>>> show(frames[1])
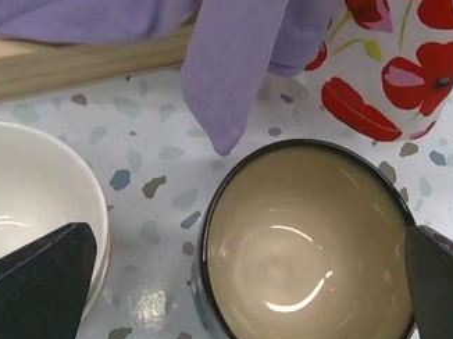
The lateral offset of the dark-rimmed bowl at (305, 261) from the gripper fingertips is 25 millimetres to the right.
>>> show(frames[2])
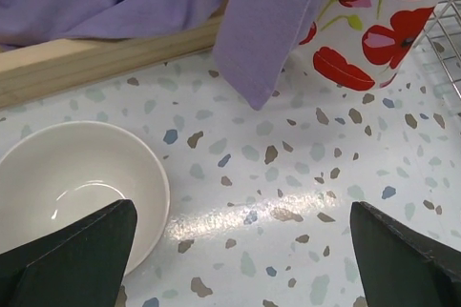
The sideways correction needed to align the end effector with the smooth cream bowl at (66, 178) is 148 millimetres to the left.
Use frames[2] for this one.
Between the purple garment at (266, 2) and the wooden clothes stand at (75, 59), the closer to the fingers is the purple garment.
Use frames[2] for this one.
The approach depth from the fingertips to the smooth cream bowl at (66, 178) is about 99 millimetres.
